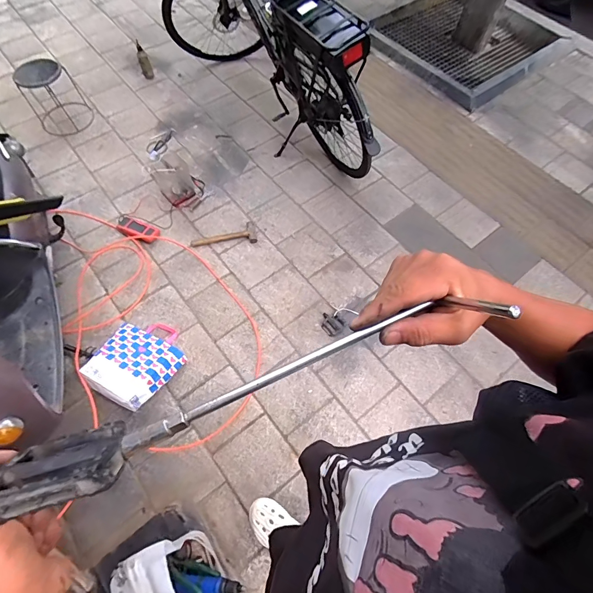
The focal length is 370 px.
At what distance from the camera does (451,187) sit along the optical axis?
1.888 m

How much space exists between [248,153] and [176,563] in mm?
1835

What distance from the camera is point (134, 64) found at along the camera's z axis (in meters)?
2.291

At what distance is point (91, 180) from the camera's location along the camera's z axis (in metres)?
1.980

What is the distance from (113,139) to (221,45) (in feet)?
2.933

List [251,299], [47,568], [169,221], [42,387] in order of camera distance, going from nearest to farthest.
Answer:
1. [47,568]
2. [42,387]
3. [251,299]
4. [169,221]

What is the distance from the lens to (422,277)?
1.029 ft

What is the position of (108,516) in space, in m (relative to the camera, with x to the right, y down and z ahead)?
(-0.620, 0.726, 1.240)

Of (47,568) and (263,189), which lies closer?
(47,568)

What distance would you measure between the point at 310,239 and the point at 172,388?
908 mm

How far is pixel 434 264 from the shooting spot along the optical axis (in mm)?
317

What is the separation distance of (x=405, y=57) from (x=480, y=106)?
1.779ft

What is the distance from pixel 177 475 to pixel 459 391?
1116 millimetres

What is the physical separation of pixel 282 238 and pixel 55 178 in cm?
122.1

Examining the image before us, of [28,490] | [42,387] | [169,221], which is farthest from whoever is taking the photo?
[169,221]

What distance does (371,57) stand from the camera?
2174 millimetres

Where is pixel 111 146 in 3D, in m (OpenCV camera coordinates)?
(-1.003, -0.815, 2.088)

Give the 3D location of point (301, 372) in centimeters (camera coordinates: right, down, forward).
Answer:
(2.2, 30.7, 147.7)

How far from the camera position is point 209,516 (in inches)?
50.25

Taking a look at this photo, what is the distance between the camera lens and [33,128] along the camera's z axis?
218.0 centimetres

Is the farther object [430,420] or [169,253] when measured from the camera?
[169,253]

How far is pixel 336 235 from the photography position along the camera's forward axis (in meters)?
1.800

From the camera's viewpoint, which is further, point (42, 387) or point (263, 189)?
point (263, 189)
